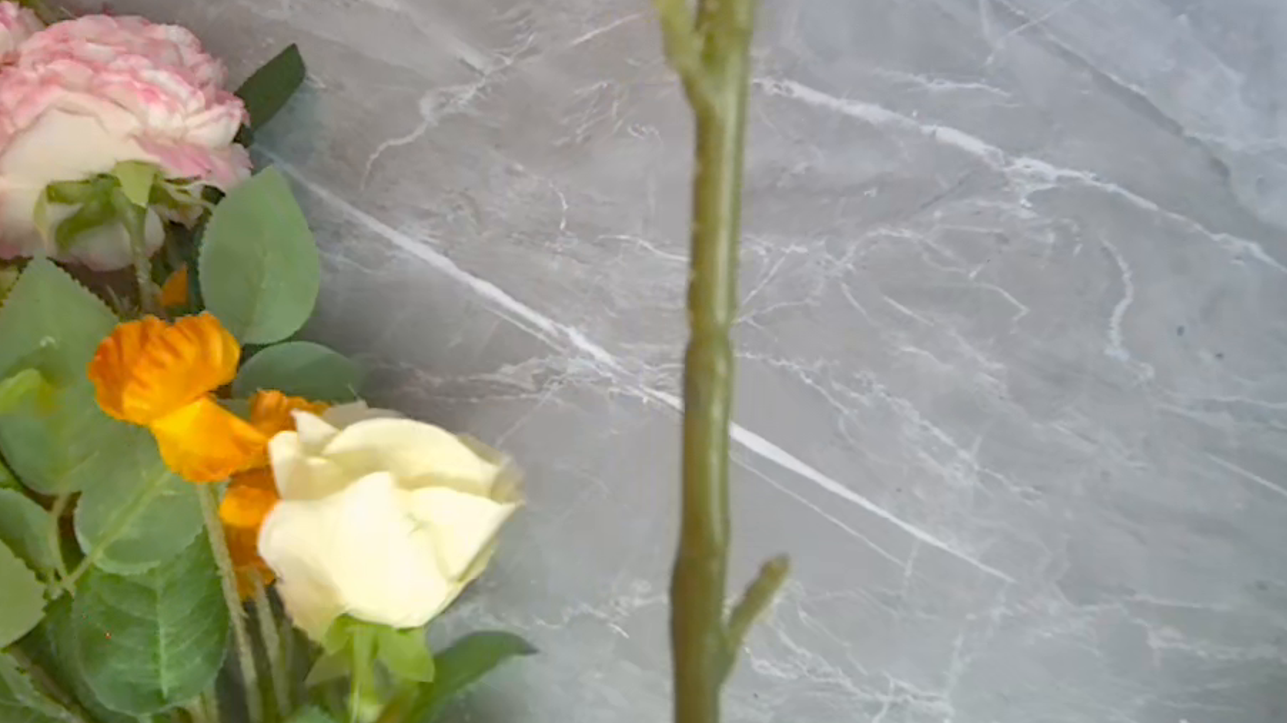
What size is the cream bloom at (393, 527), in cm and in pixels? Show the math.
Physical size ~ 6.1 cm
Edges: (268, 514), (495, 539)
Size in the image = sqrt((495 - 268)**2 + (539 - 514)**2) = 228 px
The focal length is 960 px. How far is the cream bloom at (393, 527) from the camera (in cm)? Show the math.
Distance = focal length * physical size / size in the image = 960 * 6.1 / 228 = 25.7 cm
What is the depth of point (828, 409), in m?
0.334
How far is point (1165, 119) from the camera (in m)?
0.357
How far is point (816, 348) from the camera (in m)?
0.339
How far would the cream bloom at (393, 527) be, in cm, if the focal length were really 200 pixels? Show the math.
Distance = focal length * physical size / size in the image = 200 * 6.1 / 228 = 5.4 cm
